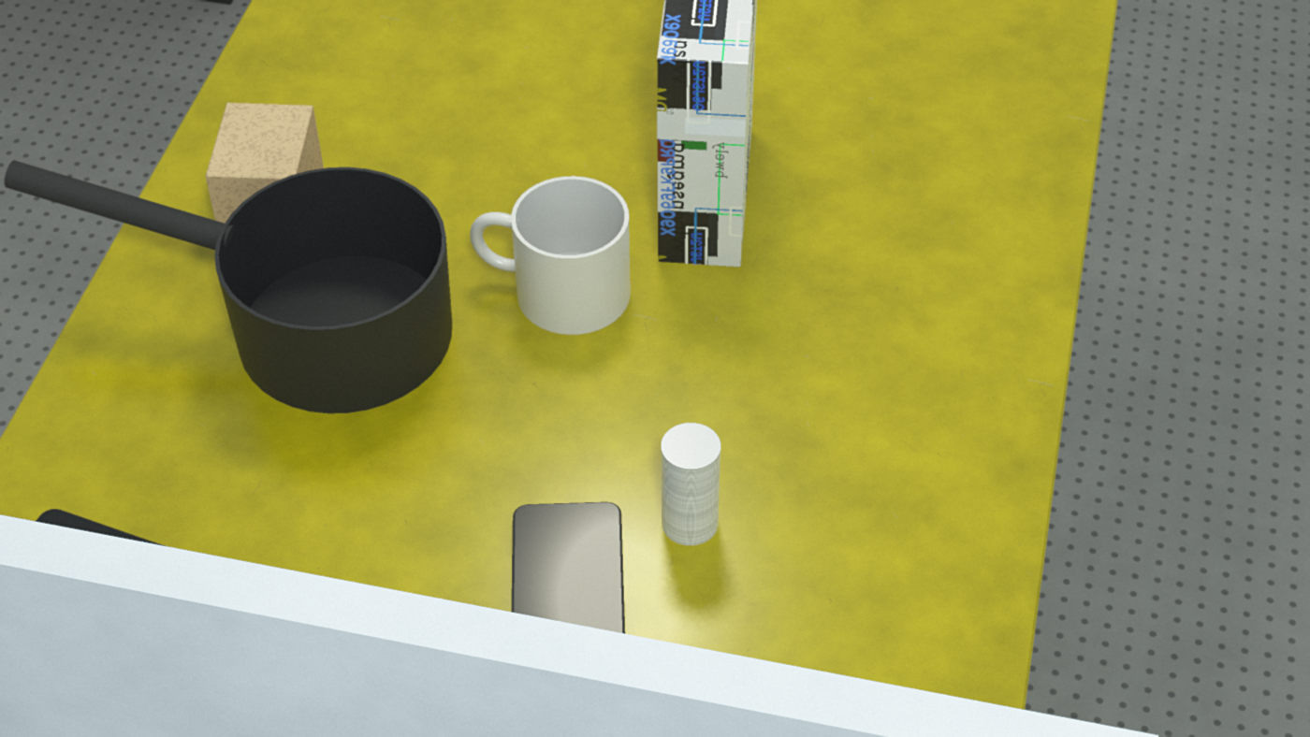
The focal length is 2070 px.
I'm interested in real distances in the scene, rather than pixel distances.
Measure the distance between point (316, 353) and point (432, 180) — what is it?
272 mm

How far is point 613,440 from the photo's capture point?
4.992 ft

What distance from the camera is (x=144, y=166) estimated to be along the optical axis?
269.1cm

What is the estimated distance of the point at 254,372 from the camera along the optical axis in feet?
5.073

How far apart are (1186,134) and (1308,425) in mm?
505

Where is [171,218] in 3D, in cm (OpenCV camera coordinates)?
(-35.9, -11.2, 153.6)

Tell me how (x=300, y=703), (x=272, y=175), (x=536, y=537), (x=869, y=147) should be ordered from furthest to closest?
(x=869, y=147), (x=272, y=175), (x=536, y=537), (x=300, y=703)

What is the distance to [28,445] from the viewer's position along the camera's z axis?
4.990 feet

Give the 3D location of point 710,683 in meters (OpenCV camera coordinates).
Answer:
(0.019, 0.105, 0.686)

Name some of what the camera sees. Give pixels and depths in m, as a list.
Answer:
- mug (565,230): 1.628 m
- cylinder (690,484): 1.406 m

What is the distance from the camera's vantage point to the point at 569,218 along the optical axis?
161.8 centimetres

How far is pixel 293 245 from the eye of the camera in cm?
161.8

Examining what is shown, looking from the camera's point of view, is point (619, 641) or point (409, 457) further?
point (409, 457)

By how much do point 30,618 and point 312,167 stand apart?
0.962 metres

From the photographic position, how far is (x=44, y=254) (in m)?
2.583

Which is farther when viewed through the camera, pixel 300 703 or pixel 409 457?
pixel 409 457

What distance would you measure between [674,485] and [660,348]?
195 mm

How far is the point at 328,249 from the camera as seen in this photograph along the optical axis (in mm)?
1636
